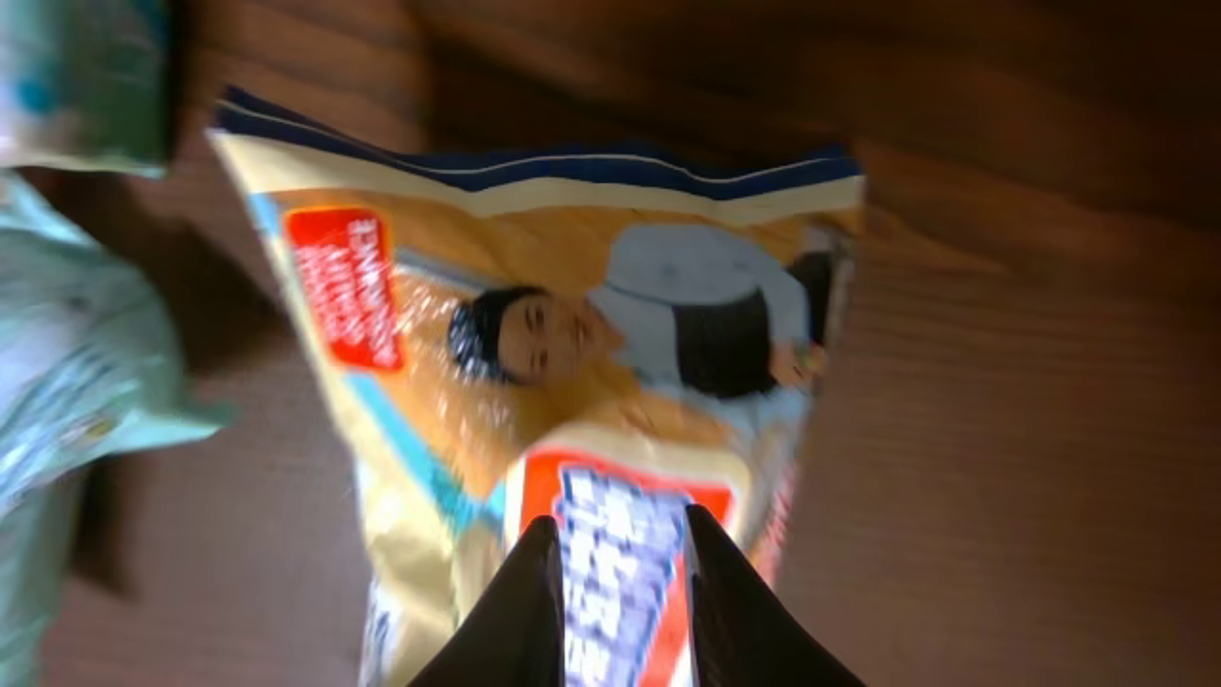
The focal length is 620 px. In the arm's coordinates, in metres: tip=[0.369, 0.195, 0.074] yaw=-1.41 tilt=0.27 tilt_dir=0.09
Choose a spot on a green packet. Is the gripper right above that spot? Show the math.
Green packet: at (82, 46)
Where the gripper would land: (600, 420)
Error right in the image ≈ -0.100 m
Error up in the image ≈ 0.086 m
Image right, in the arm's axes = (cos(yaw), sin(yaw)) = (cos(-1.41), sin(-1.41)) = (0.160, -0.987)
Image up, in the arm's axes = (-sin(yaw), cos(yaw)) = (0.987, 0.160)
Move = error right × image right + error up × image up = -0.100 × (0.160, -0.987) + 0.086 × (0.987, 0.160) = (0.069, 0.112) m
Target = tip + move = (0.369, 0.195) + (0.069, 0.112) = (0.438, 0.307) m
Length of the move = √(0.069² + 0.112²) = 0.132 m
Lined up (within 0.02 m)? 0.132 ≥ 0.02, so no
